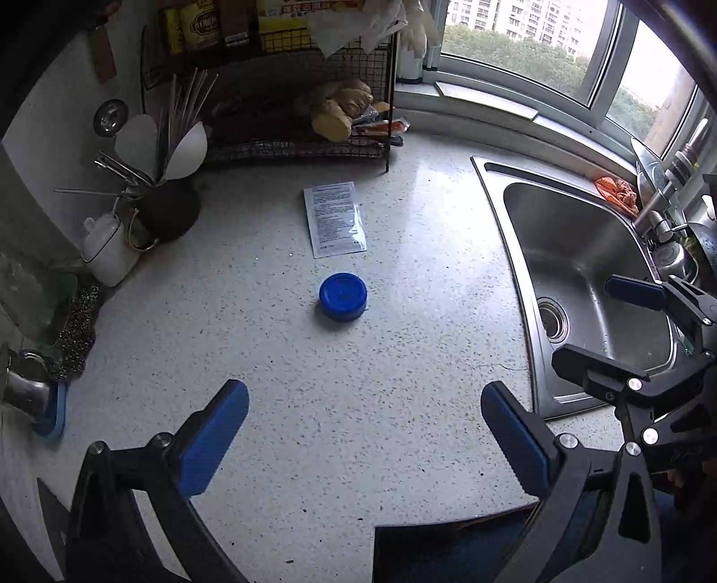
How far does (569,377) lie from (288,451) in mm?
204

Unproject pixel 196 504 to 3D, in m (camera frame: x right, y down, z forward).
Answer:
(-0.148, 0.185, 0.160)

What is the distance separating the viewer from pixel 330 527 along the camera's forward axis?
162mm

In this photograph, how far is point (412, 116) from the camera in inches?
15.33

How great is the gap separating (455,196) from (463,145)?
0.157 metres

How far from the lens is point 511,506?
0.163 metres

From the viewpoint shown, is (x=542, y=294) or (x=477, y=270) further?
(x=542, y=294)

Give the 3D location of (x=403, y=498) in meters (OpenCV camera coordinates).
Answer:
(0.034, 0.160, 0.175)

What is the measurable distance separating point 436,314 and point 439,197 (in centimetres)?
16.9

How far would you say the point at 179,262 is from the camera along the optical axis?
11.00 inches

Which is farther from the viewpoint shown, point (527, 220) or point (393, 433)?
point (527, 220)

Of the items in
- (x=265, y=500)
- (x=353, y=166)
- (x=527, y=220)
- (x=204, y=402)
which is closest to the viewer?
(x=265, y=500)

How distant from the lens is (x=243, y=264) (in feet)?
0.907

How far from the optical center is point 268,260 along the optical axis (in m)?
0.279

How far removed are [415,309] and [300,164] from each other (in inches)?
10.65

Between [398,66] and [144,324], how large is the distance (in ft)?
1.801

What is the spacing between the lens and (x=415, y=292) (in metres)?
0.263

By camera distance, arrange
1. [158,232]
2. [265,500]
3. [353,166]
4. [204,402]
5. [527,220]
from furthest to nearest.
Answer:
[527,220]
[353,166]
[158,232]
[204,402]
[265,500]

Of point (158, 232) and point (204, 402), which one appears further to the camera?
point (158, 232)

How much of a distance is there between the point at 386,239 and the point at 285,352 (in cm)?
15.8

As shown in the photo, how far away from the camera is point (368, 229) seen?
299 millimetres

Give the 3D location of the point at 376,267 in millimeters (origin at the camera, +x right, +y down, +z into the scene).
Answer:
(15, -32, 276)

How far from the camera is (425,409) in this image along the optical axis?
211 mm
